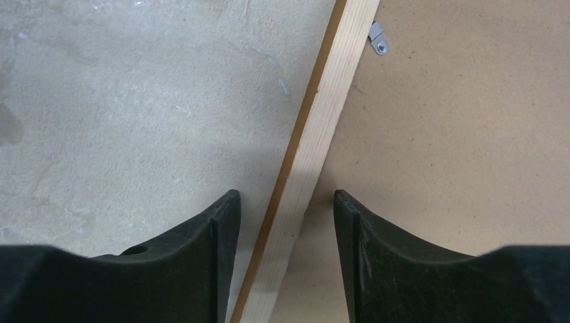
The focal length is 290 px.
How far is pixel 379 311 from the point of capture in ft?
0.24

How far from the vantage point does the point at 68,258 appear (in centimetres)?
3.7

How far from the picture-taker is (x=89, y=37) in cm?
12.7

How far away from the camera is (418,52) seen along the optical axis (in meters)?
0.16

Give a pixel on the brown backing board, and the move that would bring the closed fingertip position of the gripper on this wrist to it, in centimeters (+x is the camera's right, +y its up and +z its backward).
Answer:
[457,134], offset (10.1, 3.4, -2.3)

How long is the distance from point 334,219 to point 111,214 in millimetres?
112

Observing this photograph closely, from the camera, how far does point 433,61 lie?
0.16 m

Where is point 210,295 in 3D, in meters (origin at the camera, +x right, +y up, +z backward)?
(-0.025, -0.040, -0.090)

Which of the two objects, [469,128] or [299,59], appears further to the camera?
[469,128]

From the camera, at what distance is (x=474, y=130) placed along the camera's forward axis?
17.5cm

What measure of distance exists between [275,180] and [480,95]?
0.13 metres

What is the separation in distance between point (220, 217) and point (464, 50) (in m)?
0.16

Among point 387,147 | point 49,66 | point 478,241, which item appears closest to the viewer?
point 49,66

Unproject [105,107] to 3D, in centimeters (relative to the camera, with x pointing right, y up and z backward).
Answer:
(-8.5, 2.7, -13.4)

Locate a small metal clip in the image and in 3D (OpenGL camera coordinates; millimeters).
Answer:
(379, 39), at (46, 66, -150)

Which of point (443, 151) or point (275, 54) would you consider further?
point (443, 151)

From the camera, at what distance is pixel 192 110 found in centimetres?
14.1

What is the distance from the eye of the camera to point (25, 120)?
12.8 cm

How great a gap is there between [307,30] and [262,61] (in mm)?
28
